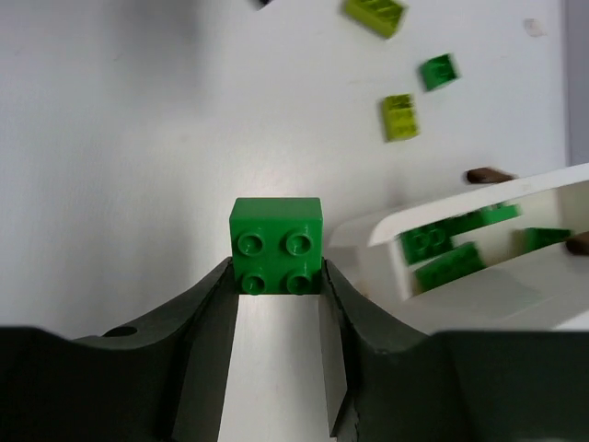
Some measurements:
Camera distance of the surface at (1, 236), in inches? 12.1
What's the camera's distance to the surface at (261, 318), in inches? 14.3
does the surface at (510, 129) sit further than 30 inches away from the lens No
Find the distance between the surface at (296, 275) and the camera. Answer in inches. 5.3
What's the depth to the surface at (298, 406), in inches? 14.6
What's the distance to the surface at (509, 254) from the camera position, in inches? 13.4
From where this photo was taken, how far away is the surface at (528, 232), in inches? 12.9
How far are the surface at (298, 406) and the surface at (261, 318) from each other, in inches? 4.0
